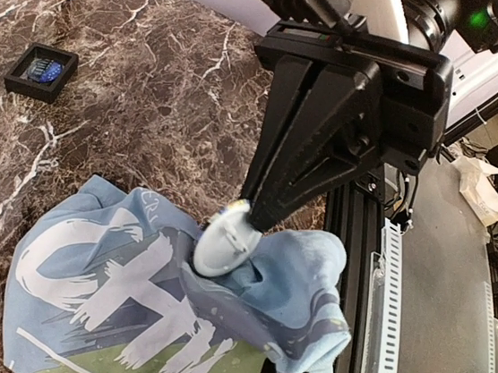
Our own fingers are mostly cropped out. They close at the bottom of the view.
Input: Is the small square black tray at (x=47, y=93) beyond where the jaws end up after a 10 centimeters advance along their pointing direction?
Output: yep
Input: left/right distance from the fingertips to the small square black tray
[cm] Round it. Just the number. Use signs: + is right.
Output: -24
Input: In the wrist-mounted camera's frame, is an up or a down shift needed to point at the small square black tray?
Output: up
